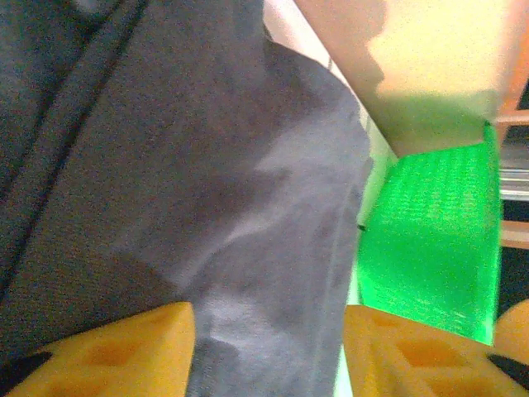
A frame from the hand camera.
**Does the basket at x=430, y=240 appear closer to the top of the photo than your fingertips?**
yes

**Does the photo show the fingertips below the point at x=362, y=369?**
no

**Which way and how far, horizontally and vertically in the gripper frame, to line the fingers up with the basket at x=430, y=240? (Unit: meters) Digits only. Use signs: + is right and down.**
(+0.125, +0.065)

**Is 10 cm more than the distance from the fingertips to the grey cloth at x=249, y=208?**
yes

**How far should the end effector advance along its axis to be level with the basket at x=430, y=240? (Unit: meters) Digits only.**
0.140

